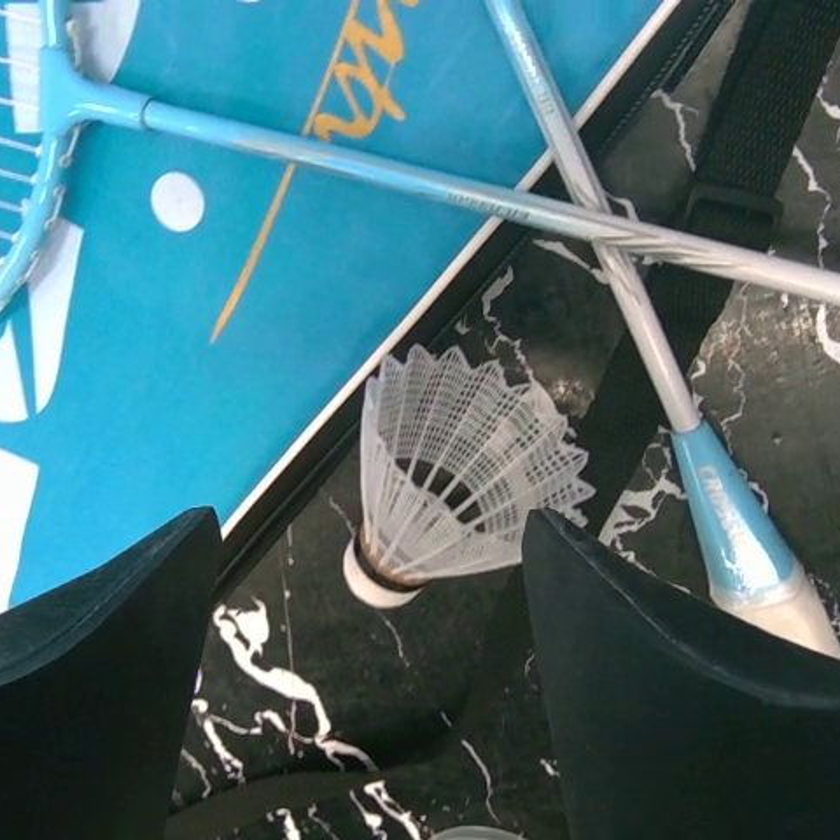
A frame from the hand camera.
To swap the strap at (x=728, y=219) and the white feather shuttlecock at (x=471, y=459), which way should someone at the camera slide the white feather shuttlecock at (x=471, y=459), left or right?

right

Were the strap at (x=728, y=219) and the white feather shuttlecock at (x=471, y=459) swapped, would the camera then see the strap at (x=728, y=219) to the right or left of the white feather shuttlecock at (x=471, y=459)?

left

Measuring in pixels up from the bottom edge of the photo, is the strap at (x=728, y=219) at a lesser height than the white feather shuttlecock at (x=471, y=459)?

no

